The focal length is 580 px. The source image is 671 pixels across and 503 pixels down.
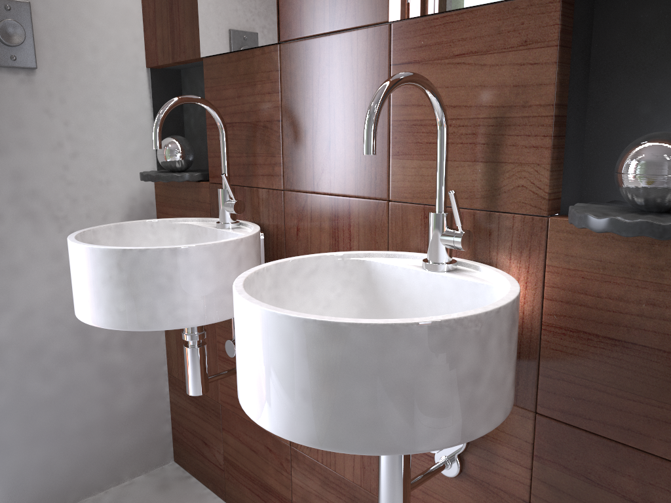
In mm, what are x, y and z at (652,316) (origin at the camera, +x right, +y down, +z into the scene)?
(427, 87, 784)

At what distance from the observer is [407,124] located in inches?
40.8

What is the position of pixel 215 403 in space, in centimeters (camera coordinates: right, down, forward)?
(-35, 44, 169)

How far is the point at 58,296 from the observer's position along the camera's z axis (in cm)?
162

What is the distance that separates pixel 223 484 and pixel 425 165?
1.20m

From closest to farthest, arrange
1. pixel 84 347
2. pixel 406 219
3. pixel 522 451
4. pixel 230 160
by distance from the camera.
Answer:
pixel 522 451
pixel 406 219
pixel 230 160
pixel 84 347

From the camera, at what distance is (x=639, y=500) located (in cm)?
83

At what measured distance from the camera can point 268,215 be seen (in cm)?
137

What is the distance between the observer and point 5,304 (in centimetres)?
153

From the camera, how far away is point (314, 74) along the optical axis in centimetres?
119

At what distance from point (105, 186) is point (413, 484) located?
3.92ft

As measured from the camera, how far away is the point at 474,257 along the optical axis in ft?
3.20

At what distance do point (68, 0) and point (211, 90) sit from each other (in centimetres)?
47

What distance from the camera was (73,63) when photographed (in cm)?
156

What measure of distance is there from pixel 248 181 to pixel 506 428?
2.66 ft

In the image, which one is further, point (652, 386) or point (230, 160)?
point (230, 160)

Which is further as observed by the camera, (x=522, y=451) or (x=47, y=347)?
(x=47, y=347)

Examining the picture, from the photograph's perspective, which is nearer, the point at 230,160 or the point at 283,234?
the point at 283,234

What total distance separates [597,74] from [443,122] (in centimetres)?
25

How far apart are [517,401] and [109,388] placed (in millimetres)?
1285

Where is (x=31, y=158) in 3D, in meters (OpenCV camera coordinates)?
(-0.80, -0.24, 1.52)

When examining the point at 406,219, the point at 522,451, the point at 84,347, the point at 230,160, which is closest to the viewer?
the point at 522,451

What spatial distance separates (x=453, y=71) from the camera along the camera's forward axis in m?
0.95
